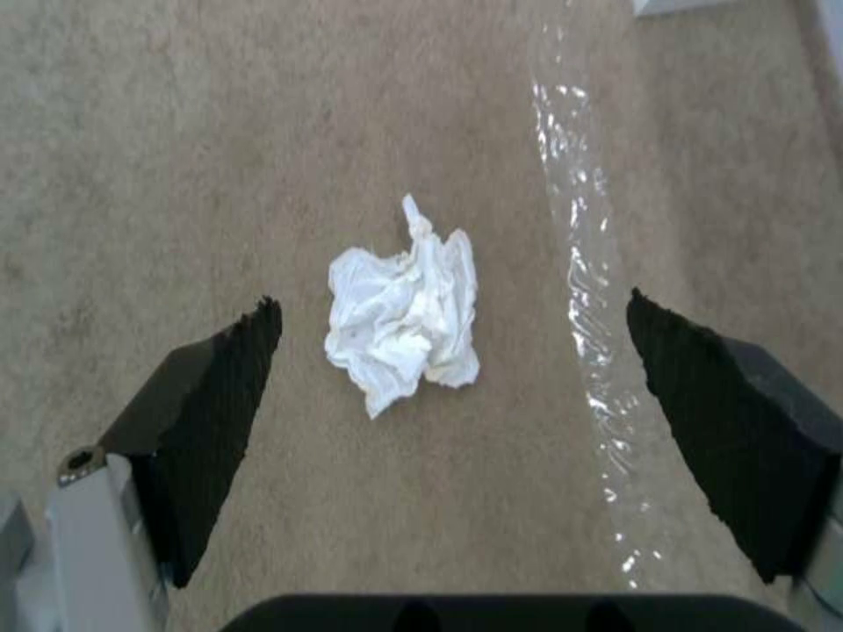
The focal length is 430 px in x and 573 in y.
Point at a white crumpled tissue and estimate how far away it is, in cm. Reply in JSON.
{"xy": [403, 319], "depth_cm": 28.2}
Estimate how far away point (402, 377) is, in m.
0.272
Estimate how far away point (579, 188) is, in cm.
32.6
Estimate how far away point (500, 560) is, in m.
0.280
